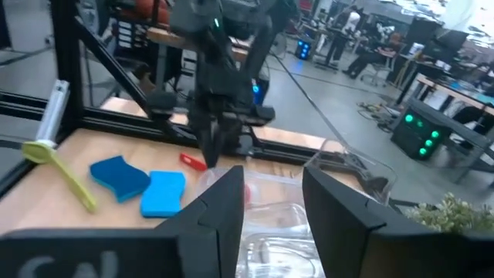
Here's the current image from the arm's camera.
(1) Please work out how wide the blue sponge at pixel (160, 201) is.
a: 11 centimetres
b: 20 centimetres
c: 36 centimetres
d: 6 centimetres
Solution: d
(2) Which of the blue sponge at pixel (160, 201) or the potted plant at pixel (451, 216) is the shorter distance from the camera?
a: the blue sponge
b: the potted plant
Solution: b
